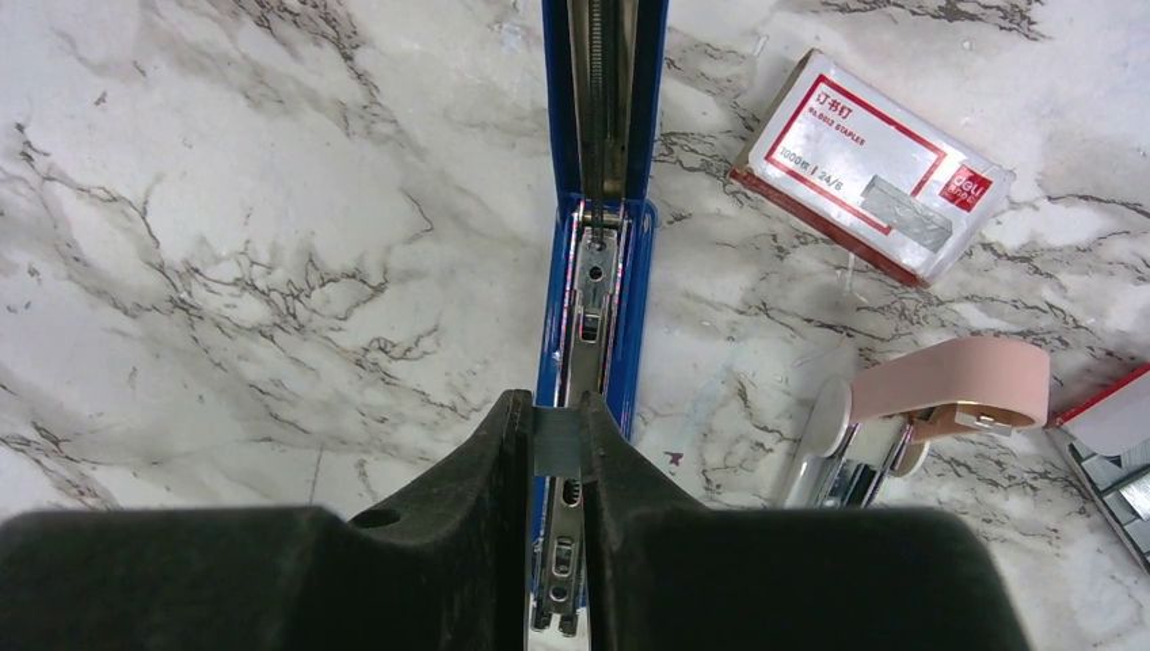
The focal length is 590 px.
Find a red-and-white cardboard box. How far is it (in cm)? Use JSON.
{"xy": [893, 189], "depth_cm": 16.7}
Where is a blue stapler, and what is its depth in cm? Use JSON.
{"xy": [601, 33], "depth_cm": 10.1}
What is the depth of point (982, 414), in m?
0.132
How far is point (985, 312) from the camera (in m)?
0.187
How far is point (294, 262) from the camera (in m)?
0.212
